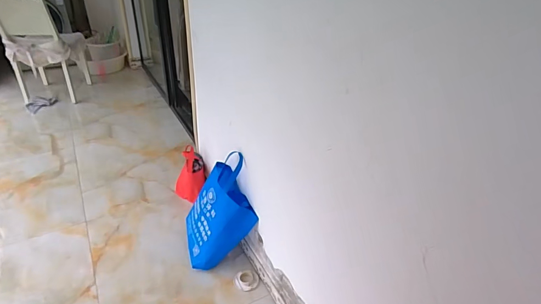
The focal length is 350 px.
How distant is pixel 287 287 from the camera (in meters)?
1.281

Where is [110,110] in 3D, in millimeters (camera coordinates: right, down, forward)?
(-1170, -303, 2580)

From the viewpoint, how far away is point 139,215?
1.702 meters

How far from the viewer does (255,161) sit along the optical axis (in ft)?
4.256

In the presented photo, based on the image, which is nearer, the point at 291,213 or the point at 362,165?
the point at 362,165

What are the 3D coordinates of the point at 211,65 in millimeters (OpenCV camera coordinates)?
(-230, -338, 1378)

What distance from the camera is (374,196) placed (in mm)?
771

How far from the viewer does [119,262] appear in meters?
1.484

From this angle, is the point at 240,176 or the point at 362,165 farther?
the point at 240,176

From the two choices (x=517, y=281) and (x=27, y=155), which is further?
(x=27, y=155)

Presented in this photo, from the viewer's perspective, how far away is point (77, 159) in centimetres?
203.1

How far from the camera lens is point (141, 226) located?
164.2 centimetres

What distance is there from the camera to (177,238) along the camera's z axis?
158.3 centimetres

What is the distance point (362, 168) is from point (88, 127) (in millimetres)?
2146

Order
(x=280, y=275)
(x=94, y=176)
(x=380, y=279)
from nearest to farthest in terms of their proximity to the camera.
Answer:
(x=380, y=279) → (x=280, y=275) → (x=94, y=176)

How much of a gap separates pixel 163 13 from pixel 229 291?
68.42 inches

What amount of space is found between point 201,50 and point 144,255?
0.903 m

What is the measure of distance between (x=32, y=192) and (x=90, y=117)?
2.851 feet

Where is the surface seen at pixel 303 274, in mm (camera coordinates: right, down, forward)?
(109, 409, 1177)

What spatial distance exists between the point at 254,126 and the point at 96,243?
929 millimetres

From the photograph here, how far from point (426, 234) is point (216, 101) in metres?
1.019

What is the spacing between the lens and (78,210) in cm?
170.0

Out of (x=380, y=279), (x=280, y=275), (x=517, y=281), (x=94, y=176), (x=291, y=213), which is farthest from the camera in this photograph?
(x=94, y=176)
